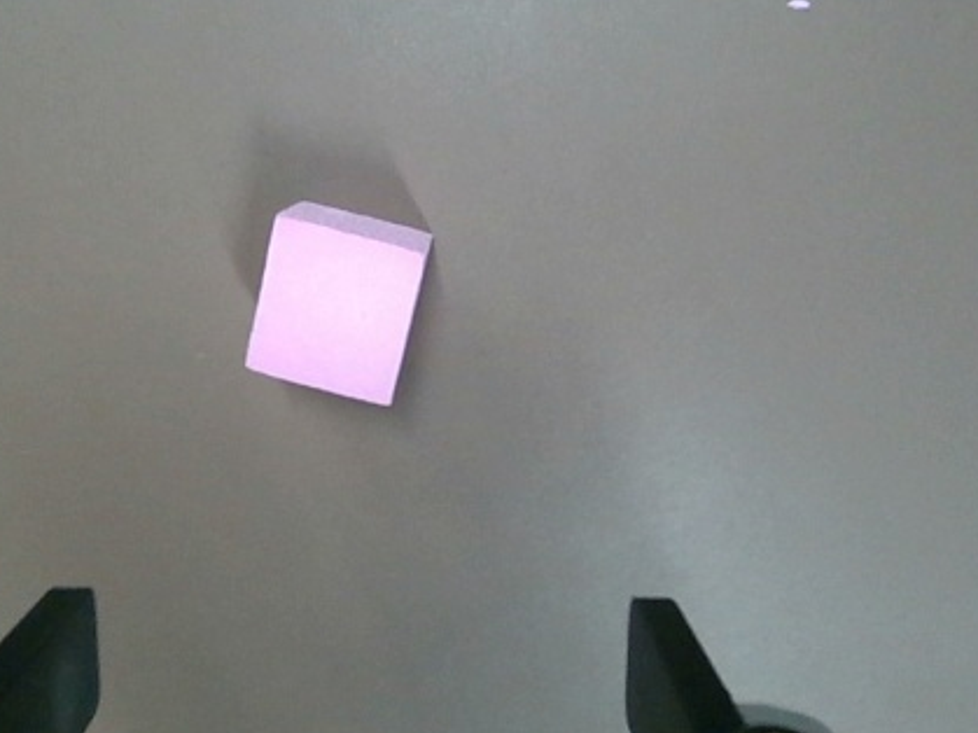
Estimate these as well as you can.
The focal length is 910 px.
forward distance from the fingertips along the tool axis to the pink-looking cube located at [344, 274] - 7.5 inches.
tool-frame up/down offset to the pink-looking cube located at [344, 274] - Up 2.2 inches.
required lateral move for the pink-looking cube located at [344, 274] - Left.
